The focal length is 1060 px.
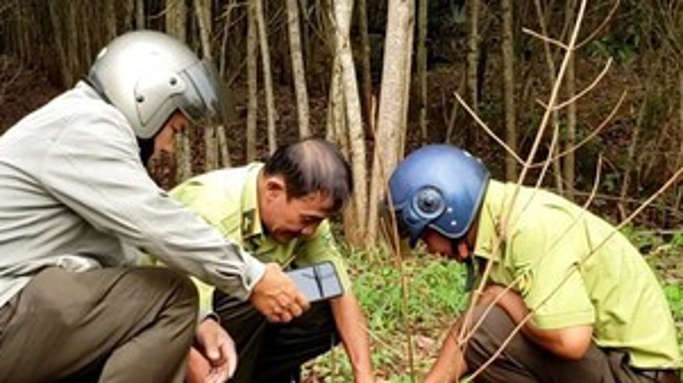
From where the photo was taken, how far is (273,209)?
3361 mm

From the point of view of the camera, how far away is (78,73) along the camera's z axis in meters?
17.4

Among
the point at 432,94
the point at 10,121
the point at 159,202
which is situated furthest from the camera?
the point at 10,121

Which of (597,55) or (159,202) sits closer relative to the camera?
(159,202)

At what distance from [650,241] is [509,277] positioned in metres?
4.96

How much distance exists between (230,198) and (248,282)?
2.10ft

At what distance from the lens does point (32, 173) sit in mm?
2869

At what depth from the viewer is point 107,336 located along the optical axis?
2.85 meters

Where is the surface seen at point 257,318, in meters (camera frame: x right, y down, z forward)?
(-0.29, 0.43, 3.59)

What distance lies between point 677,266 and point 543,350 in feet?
13.6

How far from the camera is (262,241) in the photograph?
11.6ft

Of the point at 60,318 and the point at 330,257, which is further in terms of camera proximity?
the point at 330,257

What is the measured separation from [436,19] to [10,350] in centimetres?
1488

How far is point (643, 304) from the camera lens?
3.32 m

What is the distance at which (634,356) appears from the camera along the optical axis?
328cm

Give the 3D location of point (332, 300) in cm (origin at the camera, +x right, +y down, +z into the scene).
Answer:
(-3, 37, 360)

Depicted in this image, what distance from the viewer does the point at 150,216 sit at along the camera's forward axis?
278 cm

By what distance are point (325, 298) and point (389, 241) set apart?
10.6ft

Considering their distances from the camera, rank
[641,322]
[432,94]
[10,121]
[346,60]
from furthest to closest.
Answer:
[10,121] → [432,94] → [346,60] → [641,322]

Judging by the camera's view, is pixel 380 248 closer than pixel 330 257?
No

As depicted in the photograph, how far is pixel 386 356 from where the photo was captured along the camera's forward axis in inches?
179

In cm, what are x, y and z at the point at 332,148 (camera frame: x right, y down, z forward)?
(-3, -13, 333)

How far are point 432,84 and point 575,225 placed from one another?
13257mm
